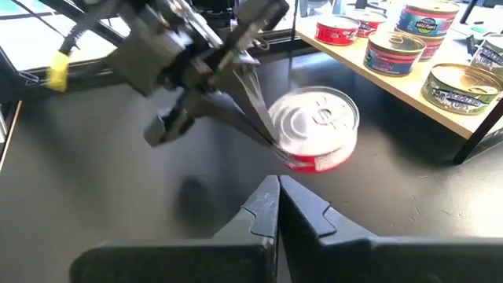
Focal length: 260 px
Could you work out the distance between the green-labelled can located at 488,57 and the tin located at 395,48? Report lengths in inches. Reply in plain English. A straight line from the green-labelled can located at 488,57 to the tin located at 395,48 would be 4.6 in long.
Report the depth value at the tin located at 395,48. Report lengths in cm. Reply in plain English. The range from the camera to the tin located at 395,48 is 40.1 cm.
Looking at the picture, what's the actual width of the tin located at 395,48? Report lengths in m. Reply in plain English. Width-wise, the tin located at 395,48 comes in at 0.077 m.
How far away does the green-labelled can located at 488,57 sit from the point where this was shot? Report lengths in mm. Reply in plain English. Seen from the camera, the green-labelled can located at 488,57 lies at a depth of 348 mm.
